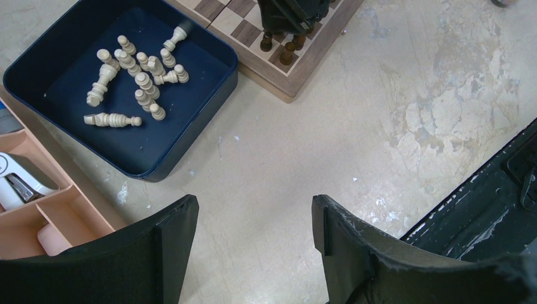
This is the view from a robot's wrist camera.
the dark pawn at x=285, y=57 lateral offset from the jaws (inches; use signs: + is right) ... 1.0
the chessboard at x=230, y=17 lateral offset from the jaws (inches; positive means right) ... -1.9
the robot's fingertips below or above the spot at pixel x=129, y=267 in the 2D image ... above
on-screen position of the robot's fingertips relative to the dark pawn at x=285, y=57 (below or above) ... below
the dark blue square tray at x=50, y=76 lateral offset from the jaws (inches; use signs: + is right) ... -10.3
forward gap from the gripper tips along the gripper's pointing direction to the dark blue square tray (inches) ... 8.2
